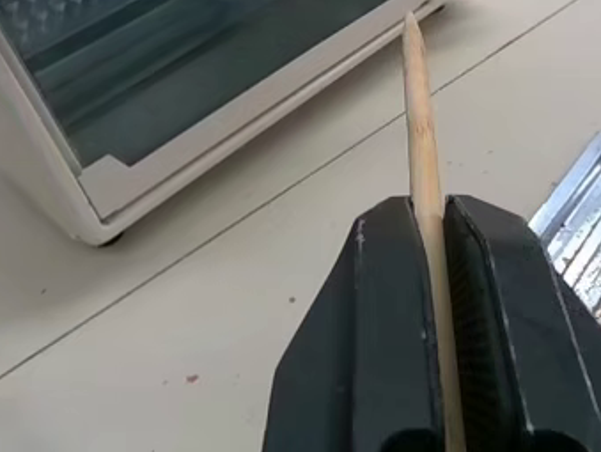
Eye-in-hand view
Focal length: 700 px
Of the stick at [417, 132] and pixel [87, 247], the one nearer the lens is the stick at [417, 132].
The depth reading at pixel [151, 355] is 0.334 metres.
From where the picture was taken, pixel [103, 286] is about 0.379 metres away.
